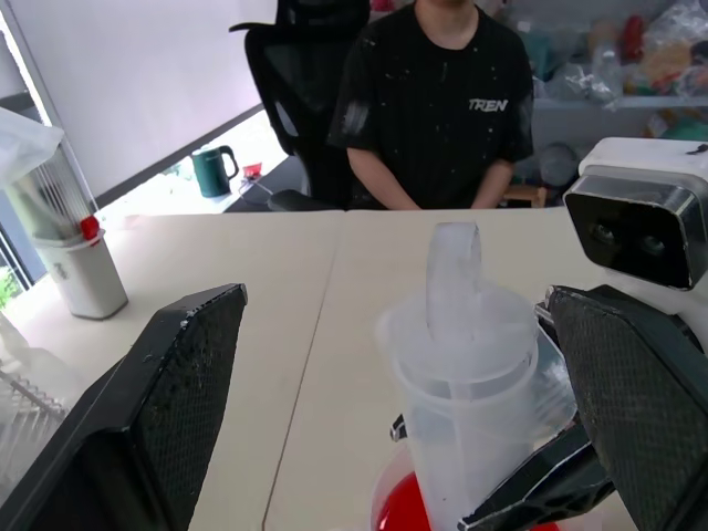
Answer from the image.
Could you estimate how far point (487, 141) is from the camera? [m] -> 0.925m.
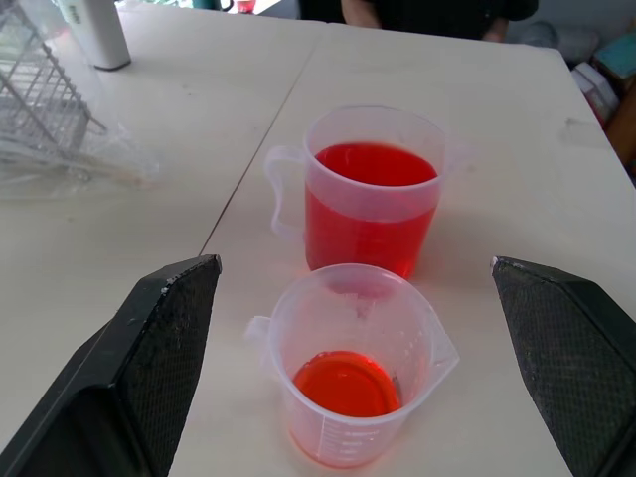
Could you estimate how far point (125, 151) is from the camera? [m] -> 0.375m.
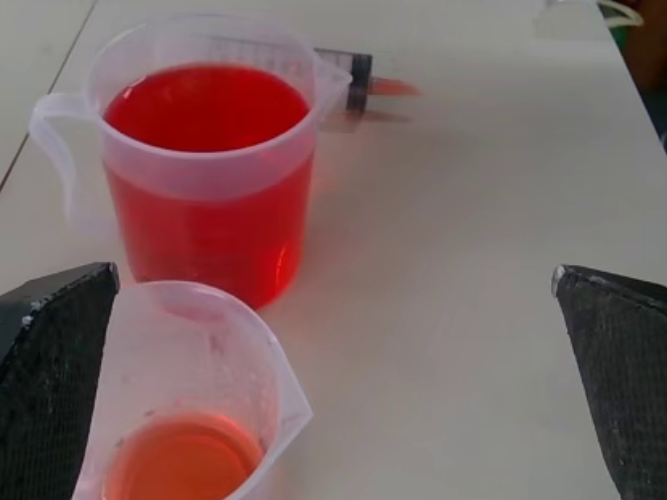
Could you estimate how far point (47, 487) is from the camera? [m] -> 0.070m.
